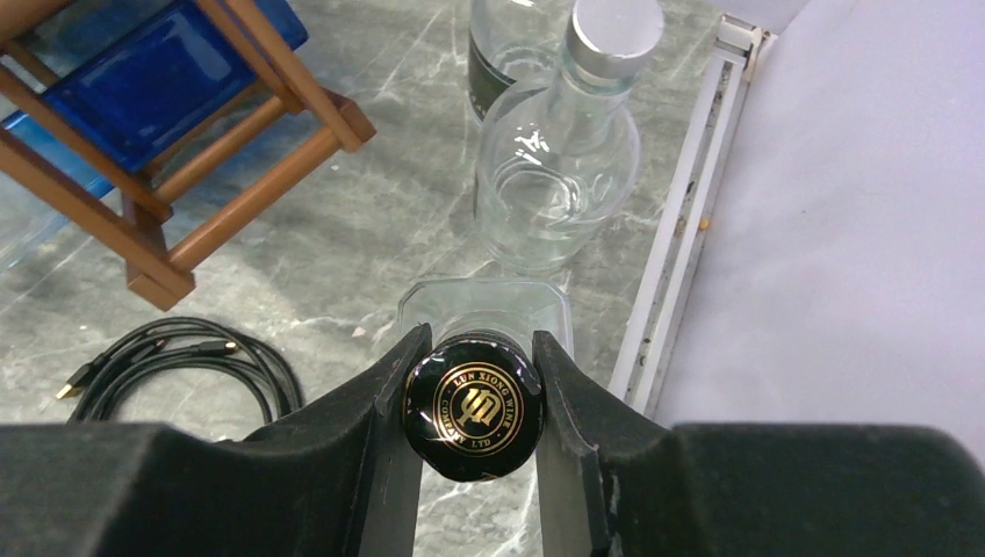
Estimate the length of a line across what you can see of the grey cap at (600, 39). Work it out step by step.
True size ≈ 3.2 cm
Endpoints: (566, 39), (658, 39)
Apparent size = 658 - 566 = 92 px
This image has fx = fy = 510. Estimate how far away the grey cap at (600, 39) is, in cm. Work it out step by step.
Depth = focal length · true size / apparent size = 510 · 3.2 / 92 = 17.7 cm
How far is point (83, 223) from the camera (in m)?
0.20
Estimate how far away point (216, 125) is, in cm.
40.5
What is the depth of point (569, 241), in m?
0.32
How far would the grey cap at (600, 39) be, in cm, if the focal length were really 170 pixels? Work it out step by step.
Depth = focal length · true size / apparent size = 170 · 3.2 / 92 = 5.9 cm
